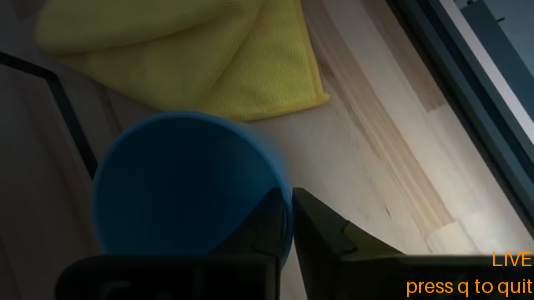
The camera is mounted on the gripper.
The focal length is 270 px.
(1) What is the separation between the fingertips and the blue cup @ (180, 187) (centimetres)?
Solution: 6.8
